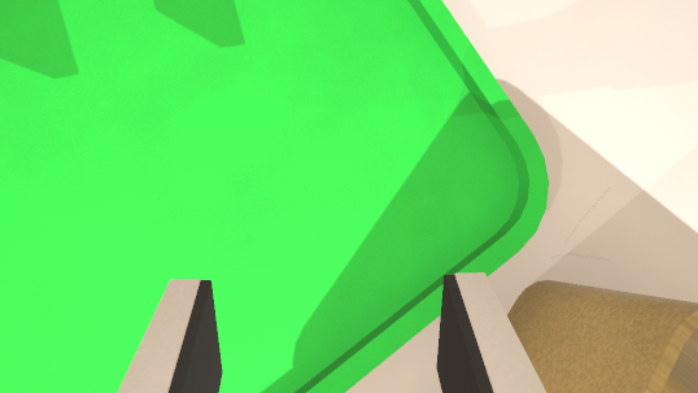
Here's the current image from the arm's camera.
Q: Is the target, the tray at x=192, y=135, left or right of where the fingers are?
A: Going by the photo, left.
Q: What about the spot at x=638, y=83, within 20 inches of the jaw tips? Reply YES or NO.
A: YES
Q: What side-to-side motion aligns the claw with the spot at x=27, y=116?
A: Roughly 3.8 inches left for the spot at x=27, y=116.
Q: how far forward must the claw go to be level with the tray at x=192, y=135
A: About 3.7 inches.
